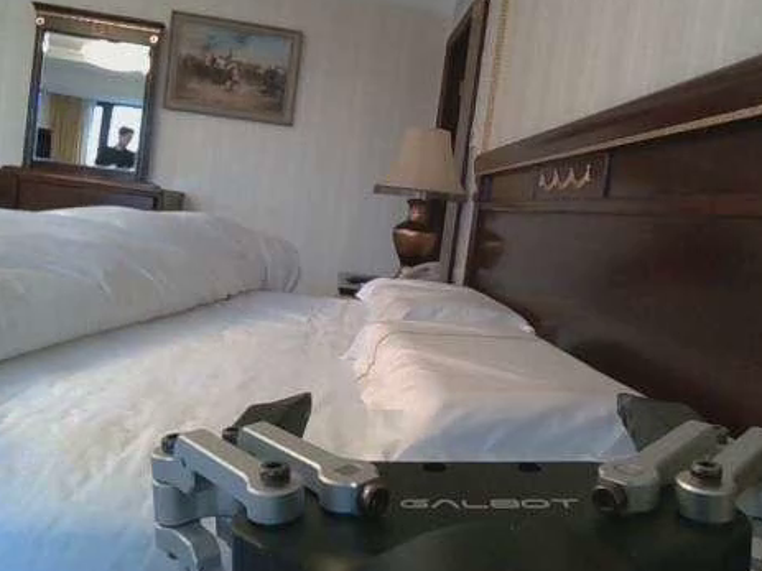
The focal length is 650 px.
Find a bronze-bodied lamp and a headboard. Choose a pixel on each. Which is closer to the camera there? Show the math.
Bronze-bodied lamp: at (422, 171), depth ~ 285.5 cm
Headboard: at (682, 236), depth ~ 106.6 cm
Comparison: 106.6 < 285.5
Closer: headboard
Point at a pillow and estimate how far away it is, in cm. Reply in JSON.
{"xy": [463, 303], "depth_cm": 181.8}
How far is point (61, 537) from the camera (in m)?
0.645
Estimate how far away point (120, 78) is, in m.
3.915
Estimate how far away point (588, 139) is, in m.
1.477
